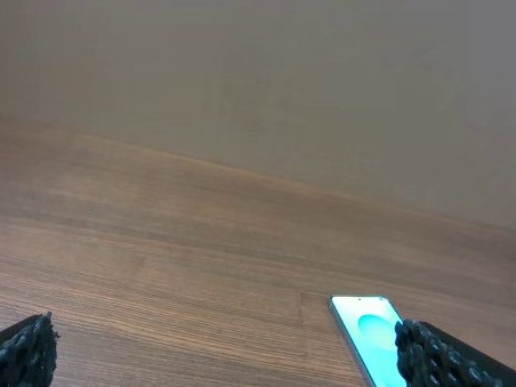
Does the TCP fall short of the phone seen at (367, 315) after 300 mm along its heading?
nope
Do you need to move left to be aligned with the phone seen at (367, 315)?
nope
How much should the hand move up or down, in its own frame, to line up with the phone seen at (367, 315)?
down by 187 mm
